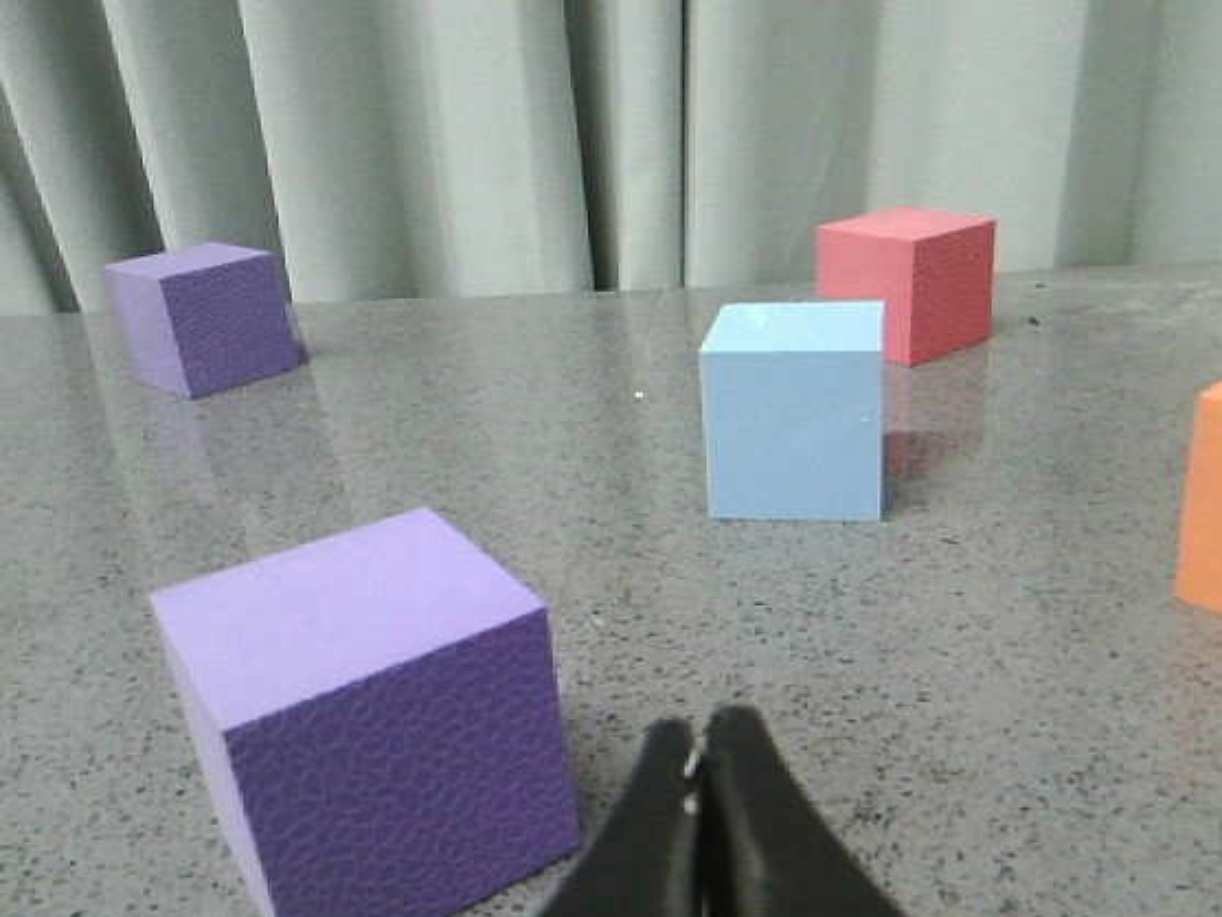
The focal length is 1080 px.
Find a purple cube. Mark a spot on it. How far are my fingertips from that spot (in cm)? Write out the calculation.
Where the fingertips would meet: pixel (723, 797), depth ≈ 11.7 cm
Purple cube: pixel (363, 670), depth ≈ 19.2 cm
Forward = object depth - fingertip depth = 19.2 - 11.7 = 7.5 cm
Right of the fingertips ≈ -6.2 cm
Down from the fingertips ≈ -0.2 cm
Total distance = √(forward² + right² + down²) = √(7.5² + (-6.2)² + (-0.2)²) = 9.7 cm
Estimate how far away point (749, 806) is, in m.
0.092
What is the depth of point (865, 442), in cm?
35.9
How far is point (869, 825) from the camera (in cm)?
23.5
